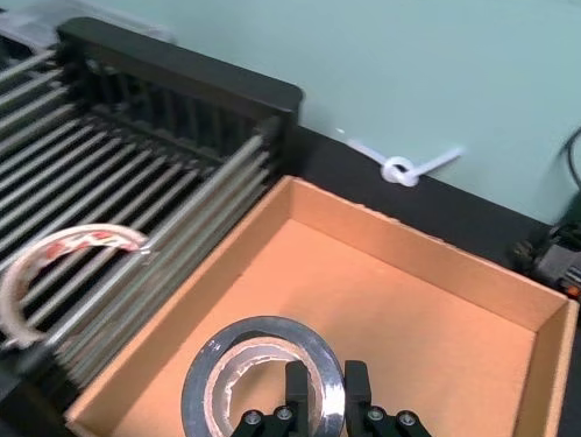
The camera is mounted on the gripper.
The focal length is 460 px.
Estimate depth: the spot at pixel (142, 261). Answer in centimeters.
22.7 cm

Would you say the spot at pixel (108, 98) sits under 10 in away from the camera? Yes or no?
no

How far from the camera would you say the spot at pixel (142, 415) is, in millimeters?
245 mm

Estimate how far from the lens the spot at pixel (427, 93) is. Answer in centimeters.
34.7 cm

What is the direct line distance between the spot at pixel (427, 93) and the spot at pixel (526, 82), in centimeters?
7.0 cm

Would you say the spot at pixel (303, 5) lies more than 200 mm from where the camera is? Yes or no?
yes

